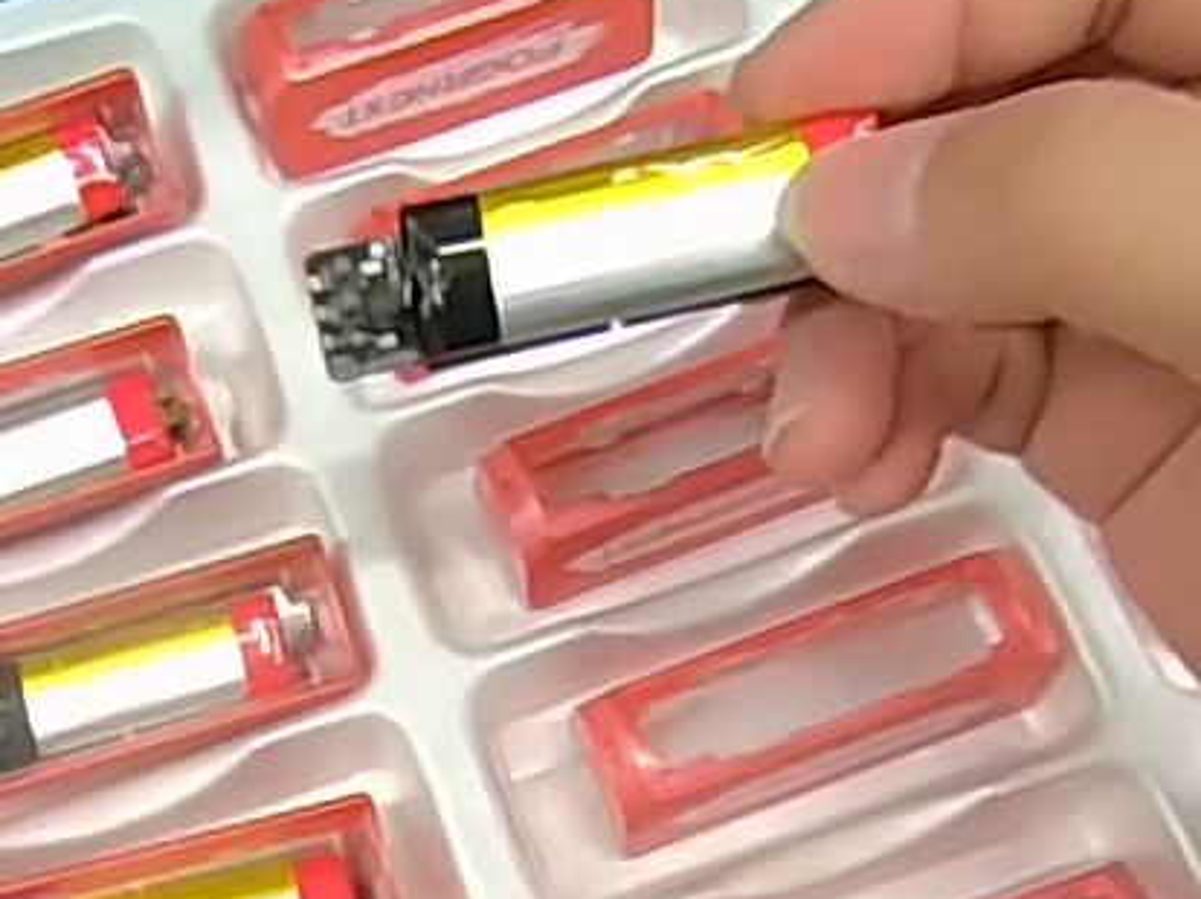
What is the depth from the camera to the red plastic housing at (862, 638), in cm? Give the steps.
Edge pixels: (595, 780), (1057, 606)
Actual span across the view ≈ 8.3 cm
Span in pixels = √((1057 − 595)² + (780 − 606)²) = 494 px
Focal length ≈ 1630 px
Depth = focal length × actual span / span in pixels = 1630 × 8.3 / 494 = 27.4 cm
